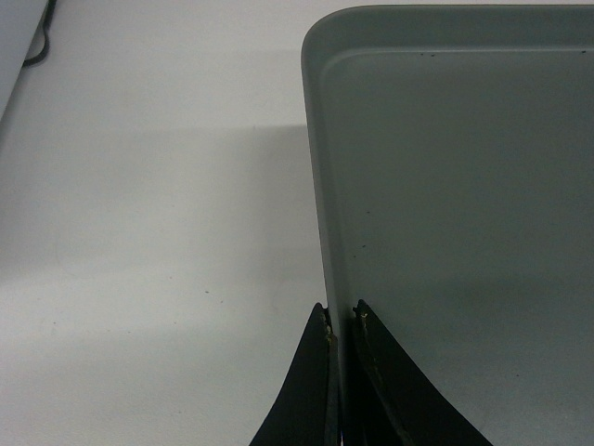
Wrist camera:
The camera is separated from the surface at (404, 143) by 139 mm.
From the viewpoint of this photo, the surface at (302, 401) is 66 mm away.
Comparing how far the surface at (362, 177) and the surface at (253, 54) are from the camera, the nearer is the surface at (362, 177).
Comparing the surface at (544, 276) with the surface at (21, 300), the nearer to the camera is the surface at (544, 276).
